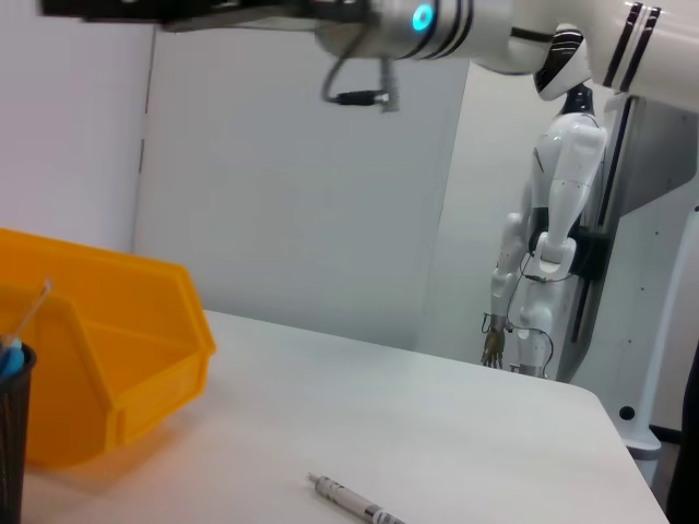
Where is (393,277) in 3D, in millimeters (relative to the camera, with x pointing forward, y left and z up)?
(836, -65, -17)

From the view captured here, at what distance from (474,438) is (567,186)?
1295mm

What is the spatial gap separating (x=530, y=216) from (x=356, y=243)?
1.334m

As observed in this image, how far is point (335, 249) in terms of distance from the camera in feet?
2.760

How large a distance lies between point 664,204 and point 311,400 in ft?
4.988

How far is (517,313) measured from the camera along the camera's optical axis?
1873 millimetres

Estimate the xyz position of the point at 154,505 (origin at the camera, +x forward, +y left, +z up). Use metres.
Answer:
(0.407, 0.114, -0.147)

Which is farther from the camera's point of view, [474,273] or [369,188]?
[474,273]

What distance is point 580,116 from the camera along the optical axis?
1.844 meters

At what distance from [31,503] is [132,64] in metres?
0.566

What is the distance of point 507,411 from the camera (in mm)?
659

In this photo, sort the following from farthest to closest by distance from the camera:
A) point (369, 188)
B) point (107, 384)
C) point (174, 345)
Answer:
point (369, 188)
point (174, 345)
point (107, 384)

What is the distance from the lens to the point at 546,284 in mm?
1736

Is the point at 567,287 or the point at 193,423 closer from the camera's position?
the point at 193,423

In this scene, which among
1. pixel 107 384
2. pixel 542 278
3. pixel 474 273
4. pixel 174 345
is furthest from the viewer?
pixel 474 273

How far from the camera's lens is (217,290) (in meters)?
0.869

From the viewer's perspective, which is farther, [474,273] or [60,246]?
[474,273]

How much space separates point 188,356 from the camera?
1.688 ft

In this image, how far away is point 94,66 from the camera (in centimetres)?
72.2

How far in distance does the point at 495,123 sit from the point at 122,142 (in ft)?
5.538

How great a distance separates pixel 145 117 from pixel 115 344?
41.9 cm

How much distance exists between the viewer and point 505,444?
1.894ft

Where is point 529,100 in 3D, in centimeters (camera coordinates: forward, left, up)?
(222.5, -62.1, 54.5)
